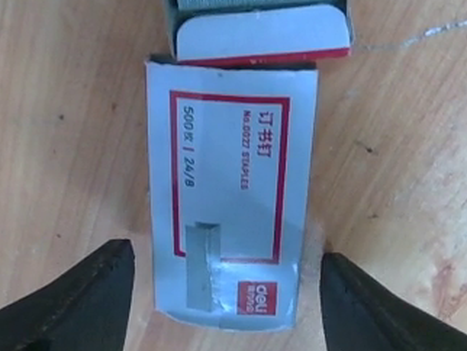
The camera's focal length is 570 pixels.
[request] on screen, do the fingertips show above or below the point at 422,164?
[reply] In the picture, the fingertips are below the point at 422,164.
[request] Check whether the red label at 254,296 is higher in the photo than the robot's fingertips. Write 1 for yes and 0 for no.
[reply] 0.
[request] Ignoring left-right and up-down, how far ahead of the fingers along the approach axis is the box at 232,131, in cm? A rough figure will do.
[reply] Moving straight along its axis, the tool tip reaches the level of the box at 232,131 after 1 cm.
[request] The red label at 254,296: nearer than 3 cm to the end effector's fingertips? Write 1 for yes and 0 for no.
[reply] 1
